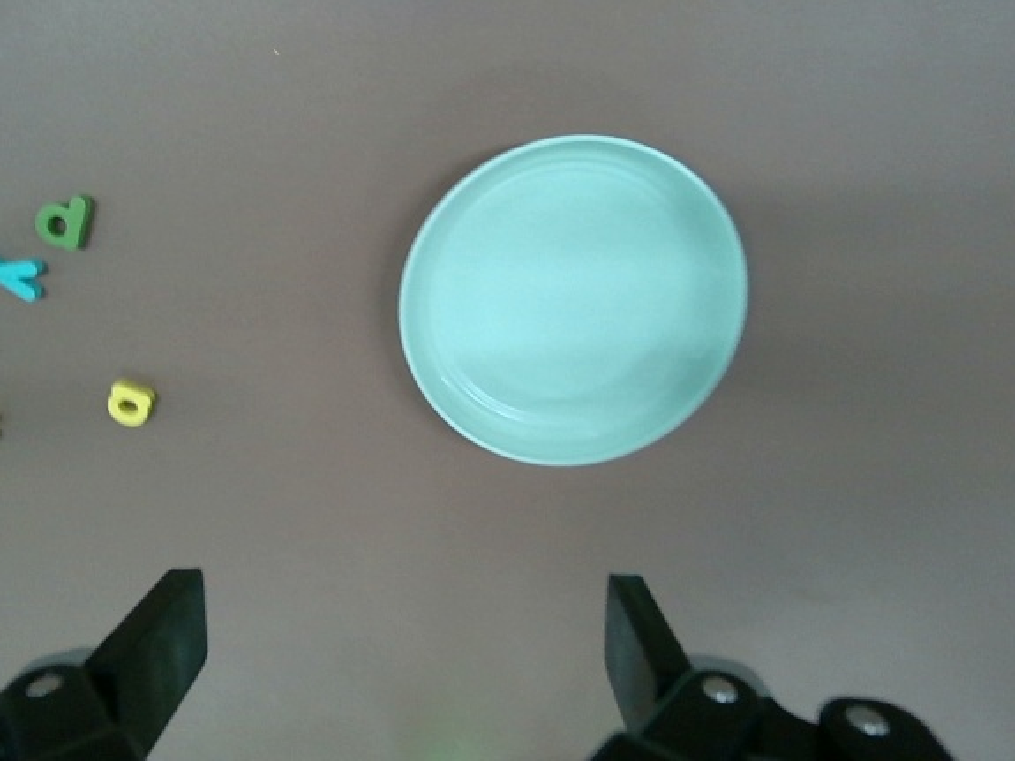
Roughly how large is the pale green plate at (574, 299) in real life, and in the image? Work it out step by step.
True span ≈ 19.9 cm
Opposite edges: (399, 300), (747, 300)
Apparent span = 747 - 399 = 348 px
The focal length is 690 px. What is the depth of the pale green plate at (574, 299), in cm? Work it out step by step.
Depth = focal length · true span / apparent span = 690 · 19.9 / 348 = 39.5 cm
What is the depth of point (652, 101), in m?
0.37
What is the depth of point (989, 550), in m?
0.49
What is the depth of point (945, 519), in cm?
48.0
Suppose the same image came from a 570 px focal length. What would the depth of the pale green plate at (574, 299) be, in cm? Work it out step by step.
Depth = focal length · true span / apparent span = 570 · 19.9 / 348 = 32.6 cm
